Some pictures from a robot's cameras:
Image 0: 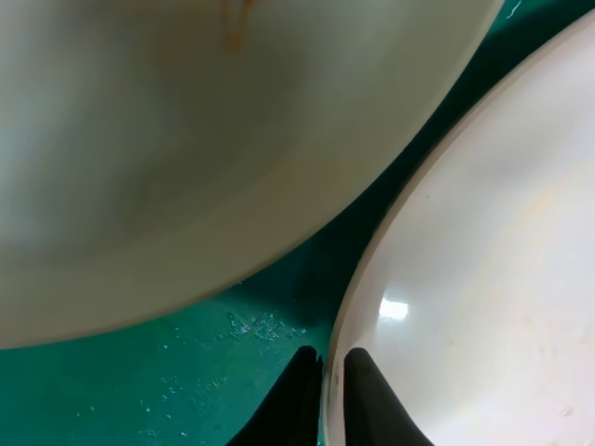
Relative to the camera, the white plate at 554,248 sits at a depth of 9.2 cm.
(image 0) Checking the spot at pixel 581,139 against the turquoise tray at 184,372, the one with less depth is the spot at pixel 581,139.
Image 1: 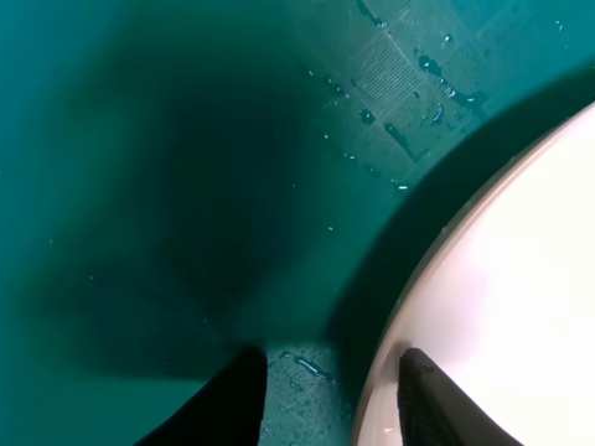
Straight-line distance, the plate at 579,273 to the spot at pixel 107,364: 11.5 cm.
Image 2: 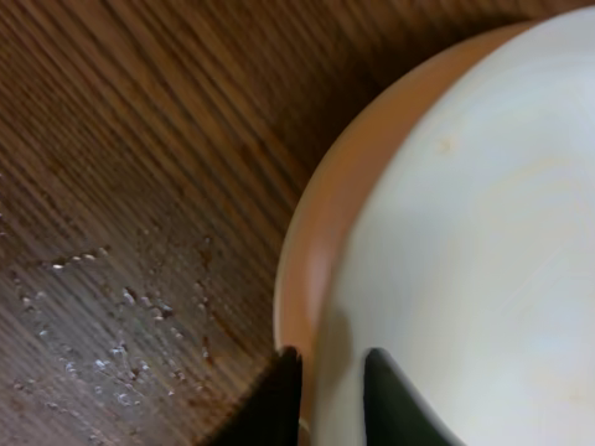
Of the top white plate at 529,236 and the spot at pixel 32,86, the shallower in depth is the spot at pixel 32,86.
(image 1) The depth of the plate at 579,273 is 9.1 cm.
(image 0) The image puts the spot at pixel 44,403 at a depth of 11.0 cm.
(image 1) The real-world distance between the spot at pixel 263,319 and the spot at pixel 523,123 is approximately 7.4 cm.
